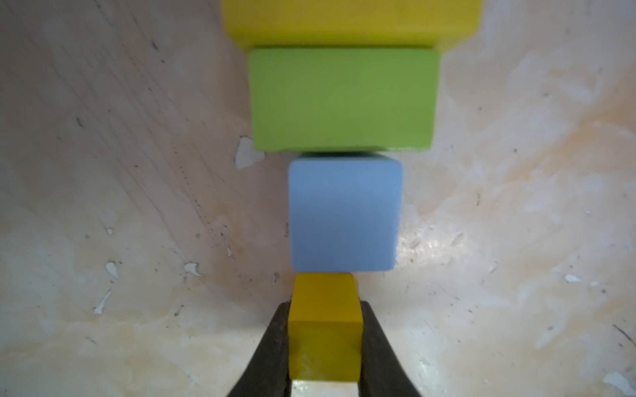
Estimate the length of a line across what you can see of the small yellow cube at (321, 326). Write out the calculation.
Physical size ≈ 2.4 cm
Endpoints: (287, 326), (363, 328)
Size in pixels = √((363 - 287)² + (328 - 326)²) = 76 px
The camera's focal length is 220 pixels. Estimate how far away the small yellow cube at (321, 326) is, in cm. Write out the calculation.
Distance = focal length × physical size / size in pixels = 220 × 2.4 / 76 = 6.9 cm
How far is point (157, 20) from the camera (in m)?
0.075
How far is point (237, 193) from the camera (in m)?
0.089
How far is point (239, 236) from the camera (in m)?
0.093
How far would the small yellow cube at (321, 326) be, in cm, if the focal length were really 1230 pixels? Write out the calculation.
Distance = focal length × physical size / size in pixels = 1230 × 2.4 / 76 = 38.8 cm
